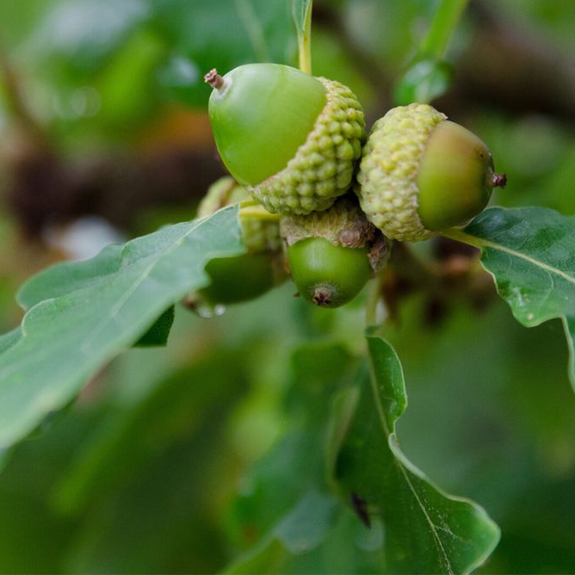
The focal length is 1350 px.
measured depth of the acorn at [286, 134] (centimeters): 17
the cluster of acorn at [331, 182]-the blurred leaf at [92, 326] closer to camera: blurred leaf
breadth of the cluster of acorn at [331, 182] (centimeters): 4
